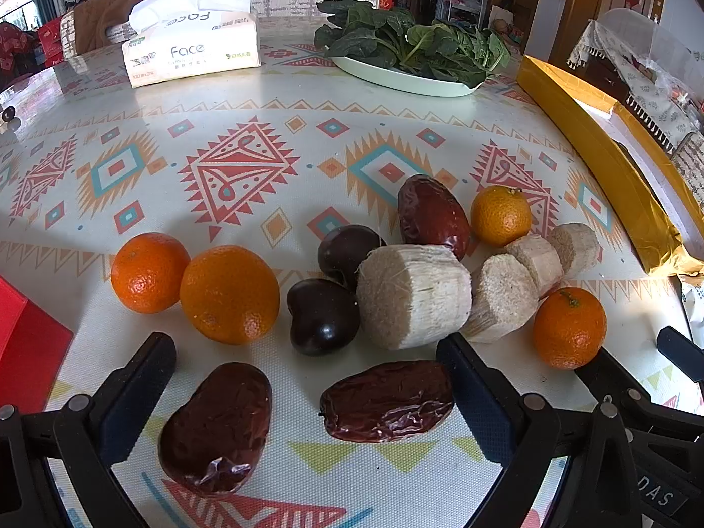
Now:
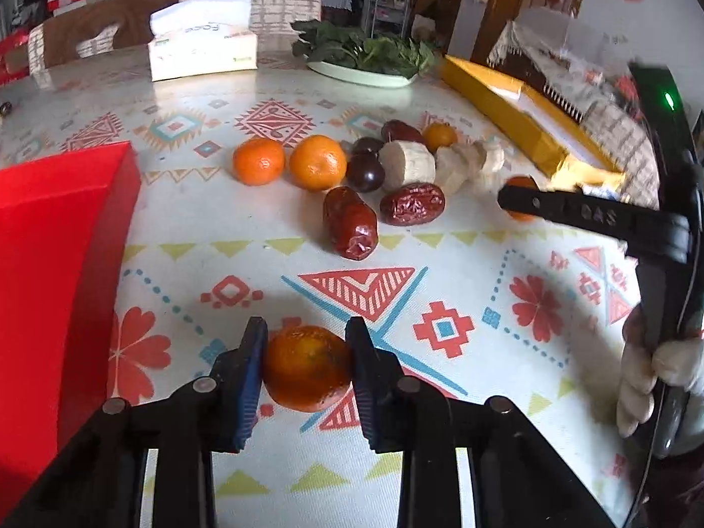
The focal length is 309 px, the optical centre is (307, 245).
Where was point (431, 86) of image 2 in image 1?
[503, 96]
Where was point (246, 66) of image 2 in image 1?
[244, 64]
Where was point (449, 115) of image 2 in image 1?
[524, 148]
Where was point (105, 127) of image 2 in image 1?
[59, 160]
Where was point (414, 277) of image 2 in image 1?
[338, 525]
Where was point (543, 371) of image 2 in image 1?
out of view
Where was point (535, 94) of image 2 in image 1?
[627, 114]
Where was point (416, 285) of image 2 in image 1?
out of view
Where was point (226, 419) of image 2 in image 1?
on the gripper
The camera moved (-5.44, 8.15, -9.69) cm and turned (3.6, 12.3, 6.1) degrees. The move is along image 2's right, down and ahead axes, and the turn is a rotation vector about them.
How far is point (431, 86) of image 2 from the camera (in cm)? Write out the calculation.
Same point in image 1: (503, 96)
Lens distortion: too large to triangulate
Depth ≈ 41.0 cm
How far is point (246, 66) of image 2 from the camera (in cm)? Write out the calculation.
Same point in image 1: (244, 64)
Lens distortion: too large to triangulate
Depth ≈ 34.7 cm
